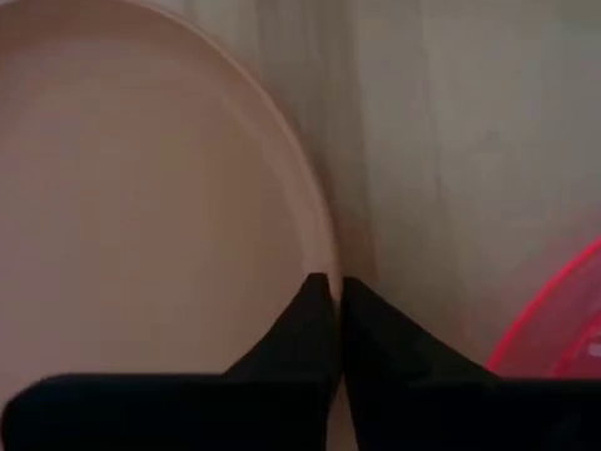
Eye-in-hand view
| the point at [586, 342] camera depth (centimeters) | 9 |
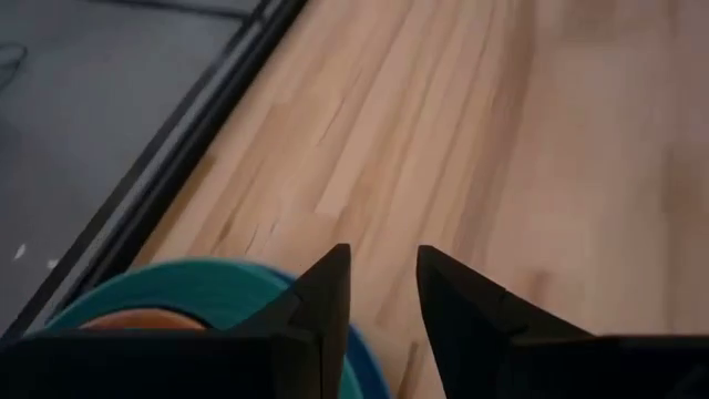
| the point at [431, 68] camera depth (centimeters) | 36 |
